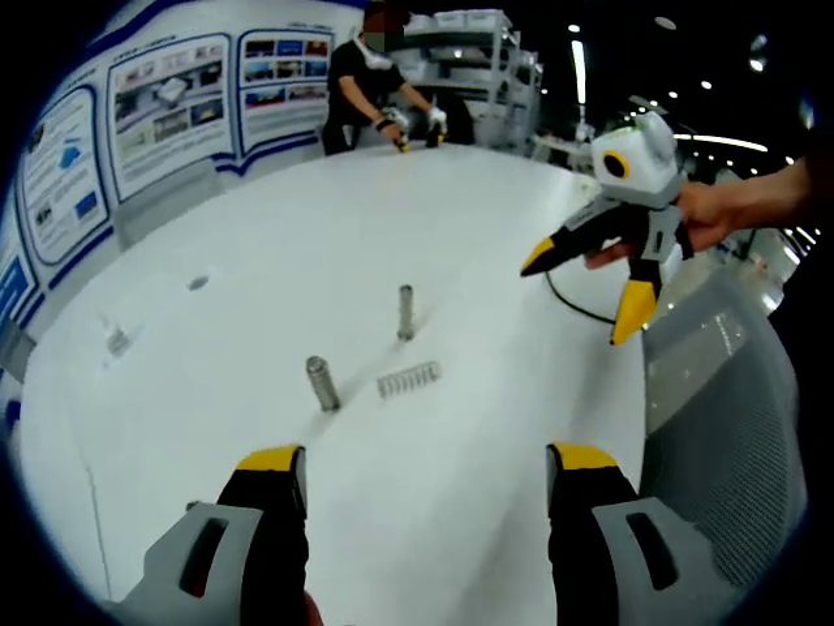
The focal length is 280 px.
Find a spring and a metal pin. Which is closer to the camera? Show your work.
Spring: at (404, 381), depth ≈ 23.5 cm
Metal pin: at (317, 365), depth ≈ 17.4 cm
Comparison: 17.4 < 23.5
Closer: metal pin
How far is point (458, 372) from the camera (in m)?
0.24
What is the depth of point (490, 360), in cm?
25.6
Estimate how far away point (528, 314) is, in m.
0.31
